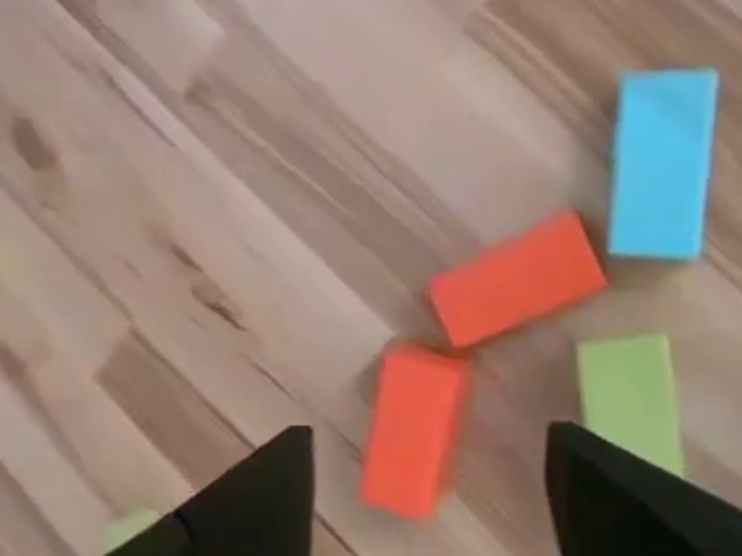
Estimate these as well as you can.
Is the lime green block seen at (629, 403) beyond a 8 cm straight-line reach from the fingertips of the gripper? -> Yep
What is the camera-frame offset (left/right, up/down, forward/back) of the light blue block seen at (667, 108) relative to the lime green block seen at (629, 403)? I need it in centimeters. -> 1.2 cm to the right; 9.7 cm up; 0.2 cm back
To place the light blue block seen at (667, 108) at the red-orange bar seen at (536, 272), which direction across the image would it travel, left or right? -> Left
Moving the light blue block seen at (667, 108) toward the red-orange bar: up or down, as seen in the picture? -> Down
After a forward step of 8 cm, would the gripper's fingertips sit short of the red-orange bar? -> Yep
